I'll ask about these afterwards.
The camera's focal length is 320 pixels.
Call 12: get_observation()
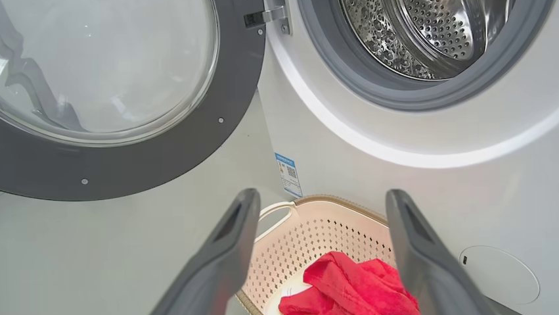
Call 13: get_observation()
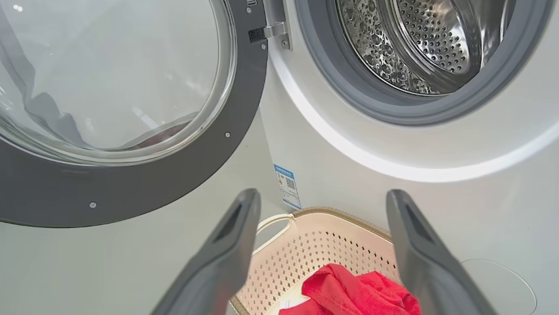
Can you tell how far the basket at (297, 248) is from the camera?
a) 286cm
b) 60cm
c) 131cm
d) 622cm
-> b) 60cm
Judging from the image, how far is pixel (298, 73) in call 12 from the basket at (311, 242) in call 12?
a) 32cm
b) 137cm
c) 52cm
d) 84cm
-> a) 32cm
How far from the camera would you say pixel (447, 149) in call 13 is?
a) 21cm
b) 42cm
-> b) 42cm
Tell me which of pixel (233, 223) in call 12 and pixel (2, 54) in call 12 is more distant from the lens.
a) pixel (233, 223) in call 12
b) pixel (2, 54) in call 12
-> b) pixel (2, 54) in call 12
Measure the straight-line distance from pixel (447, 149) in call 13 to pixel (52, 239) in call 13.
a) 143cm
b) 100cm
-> b) 100cm
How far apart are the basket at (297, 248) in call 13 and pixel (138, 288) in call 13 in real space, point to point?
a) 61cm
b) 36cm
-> b) 36cm
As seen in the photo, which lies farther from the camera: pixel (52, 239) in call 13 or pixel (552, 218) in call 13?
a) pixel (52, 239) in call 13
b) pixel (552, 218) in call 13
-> a) pixel (52, 239) in call 13
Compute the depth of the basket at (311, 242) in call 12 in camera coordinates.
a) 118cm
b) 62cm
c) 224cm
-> b) 62cm
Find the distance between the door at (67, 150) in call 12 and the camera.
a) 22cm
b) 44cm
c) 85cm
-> b) 44cm
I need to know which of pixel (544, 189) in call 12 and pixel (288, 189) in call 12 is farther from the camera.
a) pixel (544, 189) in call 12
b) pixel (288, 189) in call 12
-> b) pixel (288, 189) in call 12
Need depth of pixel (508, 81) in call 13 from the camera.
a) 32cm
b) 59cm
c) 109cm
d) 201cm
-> a) 32cm
